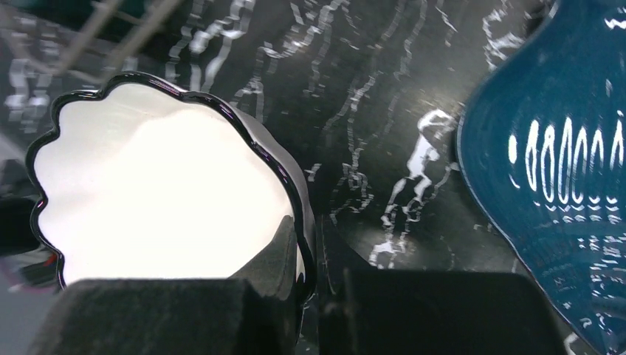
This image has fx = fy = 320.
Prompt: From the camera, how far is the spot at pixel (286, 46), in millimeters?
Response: 261 millimeters

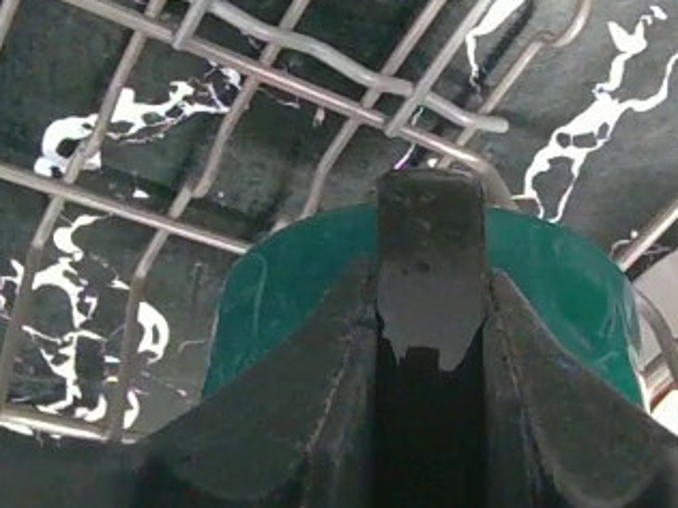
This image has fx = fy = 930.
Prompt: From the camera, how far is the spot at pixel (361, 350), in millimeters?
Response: 105 millimeters

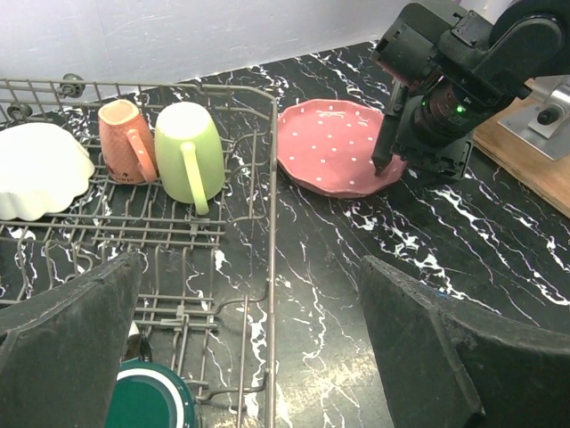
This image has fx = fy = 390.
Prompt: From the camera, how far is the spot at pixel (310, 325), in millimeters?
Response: 403 millimeters

